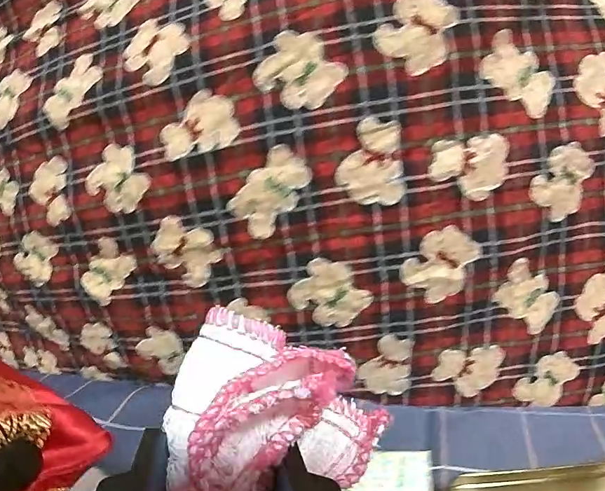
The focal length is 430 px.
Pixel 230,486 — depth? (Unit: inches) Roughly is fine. approximately 4 inches
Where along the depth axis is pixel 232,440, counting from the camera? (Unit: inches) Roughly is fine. approximately 4 inches
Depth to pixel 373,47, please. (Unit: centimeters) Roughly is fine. approximately 34 centimeters
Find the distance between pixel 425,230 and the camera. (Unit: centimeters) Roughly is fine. approximately 38 centimeters
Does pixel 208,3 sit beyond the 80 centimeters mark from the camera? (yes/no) no
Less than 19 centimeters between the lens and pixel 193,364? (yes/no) yes
